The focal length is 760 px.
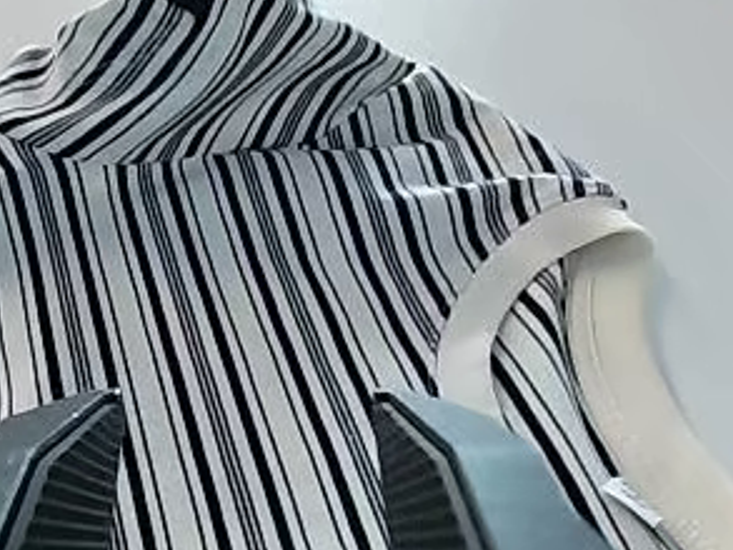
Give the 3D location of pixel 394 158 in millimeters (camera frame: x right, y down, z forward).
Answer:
(9, -39, 272)

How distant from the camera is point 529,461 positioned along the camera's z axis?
7.7 cm

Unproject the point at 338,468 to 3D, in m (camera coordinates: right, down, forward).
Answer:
(-0.007, 0.052, 0.200)

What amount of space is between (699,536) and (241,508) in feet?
0.38

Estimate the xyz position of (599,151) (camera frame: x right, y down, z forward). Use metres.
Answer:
(0.079, -0.042, 0.286)

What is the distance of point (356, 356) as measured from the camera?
22.3 cm

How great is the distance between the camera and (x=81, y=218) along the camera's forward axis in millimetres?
244

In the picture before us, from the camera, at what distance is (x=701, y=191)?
27.8 centimetres

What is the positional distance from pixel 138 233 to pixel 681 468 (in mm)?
173

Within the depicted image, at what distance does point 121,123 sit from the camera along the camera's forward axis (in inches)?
9.88

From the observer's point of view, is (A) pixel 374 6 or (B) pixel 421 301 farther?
(A) pixel 374 6

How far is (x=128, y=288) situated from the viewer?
230 mm

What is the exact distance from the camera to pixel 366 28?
31.9 centimetres

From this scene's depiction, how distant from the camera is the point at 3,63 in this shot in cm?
29.1

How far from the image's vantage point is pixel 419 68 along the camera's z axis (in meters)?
0.29

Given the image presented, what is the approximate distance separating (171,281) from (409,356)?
0.08 meters

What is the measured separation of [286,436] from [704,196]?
16.5 cm

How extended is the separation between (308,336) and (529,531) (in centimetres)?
16.1

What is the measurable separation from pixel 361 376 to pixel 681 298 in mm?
103
